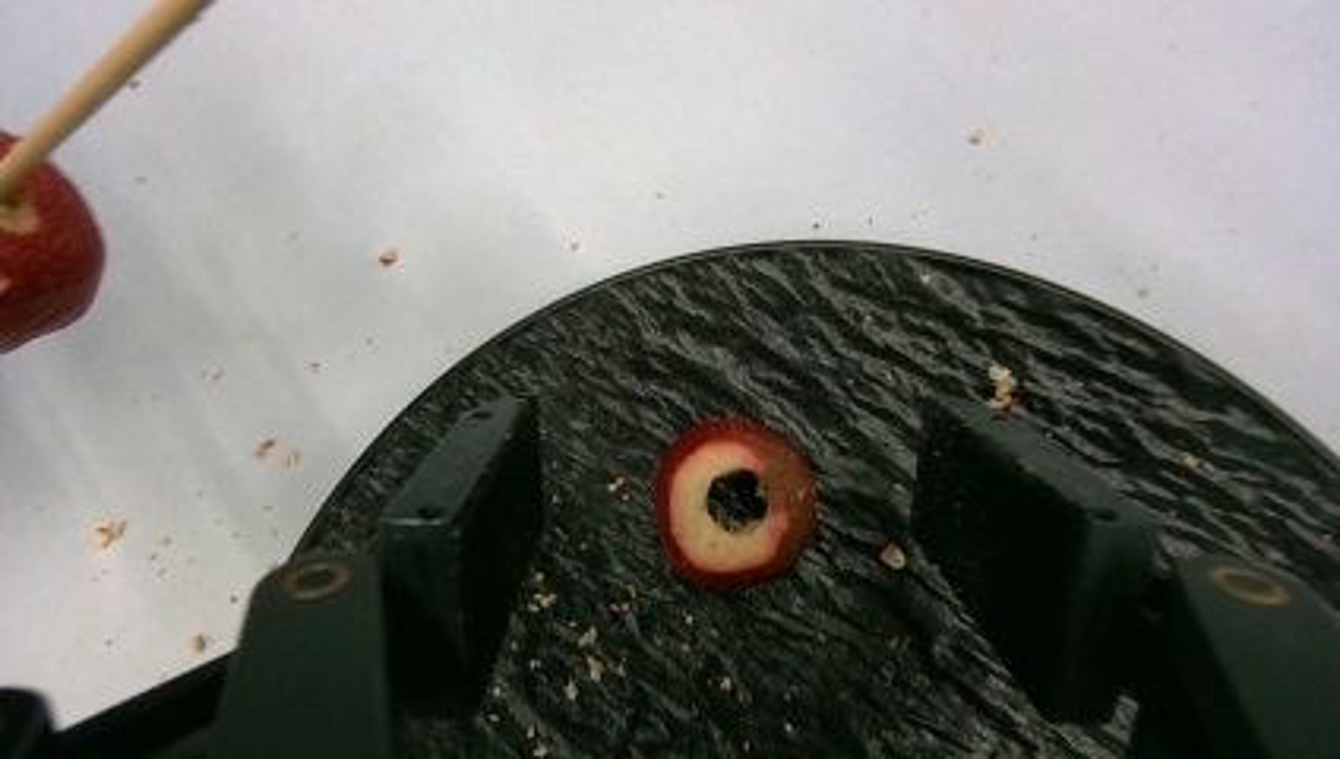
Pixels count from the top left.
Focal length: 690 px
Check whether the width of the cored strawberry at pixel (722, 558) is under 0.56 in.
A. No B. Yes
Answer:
A. No
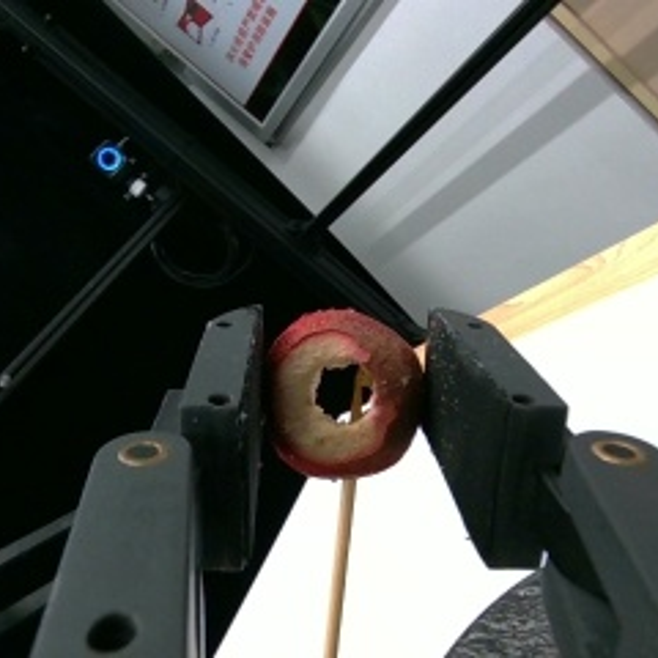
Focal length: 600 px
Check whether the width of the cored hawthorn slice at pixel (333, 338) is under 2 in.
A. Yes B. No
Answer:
A. Yes
